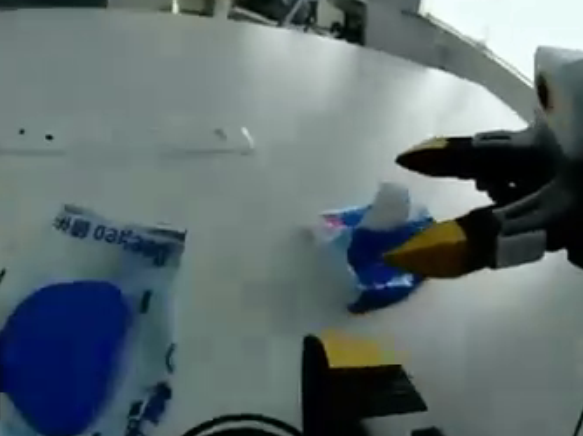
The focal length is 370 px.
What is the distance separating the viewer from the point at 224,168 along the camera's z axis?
383mm

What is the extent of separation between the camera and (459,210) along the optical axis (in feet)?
1.598

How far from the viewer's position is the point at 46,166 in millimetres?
296

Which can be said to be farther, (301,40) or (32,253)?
(301,40)

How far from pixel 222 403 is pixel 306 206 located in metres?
0.218

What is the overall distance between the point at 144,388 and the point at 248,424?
2.71 inches

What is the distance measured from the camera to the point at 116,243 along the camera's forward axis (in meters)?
0.248

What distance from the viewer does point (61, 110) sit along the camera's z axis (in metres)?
0.365

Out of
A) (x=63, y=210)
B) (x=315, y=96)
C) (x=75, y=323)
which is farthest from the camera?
(x=315, y=96)

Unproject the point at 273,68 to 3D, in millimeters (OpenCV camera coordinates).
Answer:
(-24, -269, 643)

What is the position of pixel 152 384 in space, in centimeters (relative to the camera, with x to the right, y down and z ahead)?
(-7.7, 10.6, 20.2)

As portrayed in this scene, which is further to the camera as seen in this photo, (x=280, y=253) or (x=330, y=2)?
(x=330, y=2)

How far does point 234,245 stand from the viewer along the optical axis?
0.314 m

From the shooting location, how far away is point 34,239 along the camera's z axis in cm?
23.4

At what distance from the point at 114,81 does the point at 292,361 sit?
0.432m

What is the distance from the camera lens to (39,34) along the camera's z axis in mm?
508

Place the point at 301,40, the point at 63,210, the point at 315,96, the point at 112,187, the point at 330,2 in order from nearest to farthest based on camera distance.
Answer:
the point at 63,210, the point at 112,187, the point at 315,96, the point at 301,40, the point at 330,2

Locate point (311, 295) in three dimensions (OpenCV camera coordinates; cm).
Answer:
(1.9, 6.3, 30.3)

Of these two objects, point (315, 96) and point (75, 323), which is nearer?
point (75, 323)

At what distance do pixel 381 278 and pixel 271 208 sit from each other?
12.6cm

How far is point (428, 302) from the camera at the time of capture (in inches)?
13.45

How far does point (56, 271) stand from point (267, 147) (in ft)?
0.940

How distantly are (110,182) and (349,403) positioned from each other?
30.5 cm
